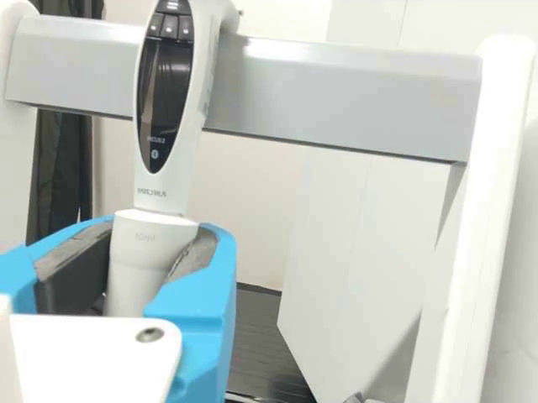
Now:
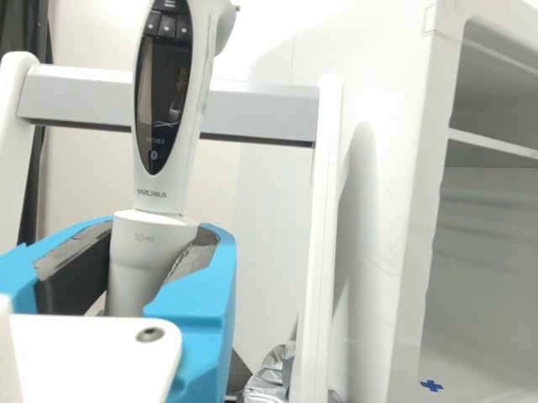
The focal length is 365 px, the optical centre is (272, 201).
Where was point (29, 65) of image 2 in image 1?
[19, 16]
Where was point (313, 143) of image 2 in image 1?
[458, 161]
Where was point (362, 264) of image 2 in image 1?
[511, 349]
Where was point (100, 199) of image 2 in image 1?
hidden
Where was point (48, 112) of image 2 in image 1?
[42, 97]
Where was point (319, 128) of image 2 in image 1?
[477, 136]
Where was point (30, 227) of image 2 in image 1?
[89, 170]
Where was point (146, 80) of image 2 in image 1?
moved
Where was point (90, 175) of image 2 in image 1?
hidden
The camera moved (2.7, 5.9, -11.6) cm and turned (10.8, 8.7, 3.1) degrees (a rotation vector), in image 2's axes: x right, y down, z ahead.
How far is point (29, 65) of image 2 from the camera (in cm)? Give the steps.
In image 1: (19, 16)
Lens distortion: small
Without the rotation = (19, 16) rotated by (-10.8, -8.7, -3.1) degrees = (-58, 94)
Parallax in x = -58 - 29 = -87 px
Pixels from centre = -58 - 272 = -330 px
Depth = (focal length · move right - pixels from centre · move ahead) / parallax = (365 · 2.7 - (-330) · (-11.6)) / (-87) = (985.5 - 3828) / (-87) = -2842.5 / (-87) = 32.7 cm
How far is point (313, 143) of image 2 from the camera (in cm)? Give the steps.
In image 1: (458, 161)
Lens distortion: small
Without the rotation = (458, 161) rotated by (-10.8, -8.7, -3.1) degrees = (392, 223)
Parallax in y = 223 - 143 = 80 px
Pixels from centre = 223 - 201 = 22 px
Depth = (focal length · move down - pixels from centre · move ahead) / parallax = (365 · 5.9 - 22 · (-11.6)) / 80 = (2153.5 - (-255.2)) / 80 = 2408.7 / 80 = 30.1 cm
